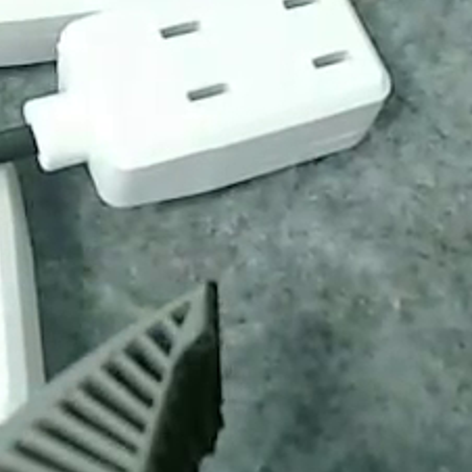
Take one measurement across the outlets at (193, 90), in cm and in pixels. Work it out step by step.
Actual span ≈ 5.7 cm
Edge pixels: (34, 136), (370, 41)
Span in pixels = √((370 − 34)² + (136 − 41)²) = 349 px
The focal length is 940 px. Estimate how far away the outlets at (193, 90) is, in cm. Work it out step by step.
Depth = focal length × actual span / span in pixels = 940 × 5.7 / 349 = 15.4 cm
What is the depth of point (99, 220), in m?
0.165
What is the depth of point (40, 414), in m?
0.096
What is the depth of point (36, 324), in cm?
15.0
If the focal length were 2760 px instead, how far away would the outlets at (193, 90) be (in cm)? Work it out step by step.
Depth = focal length × actual span / span in pixels = 2760 × 5.7 / 349 = 45.1 cm
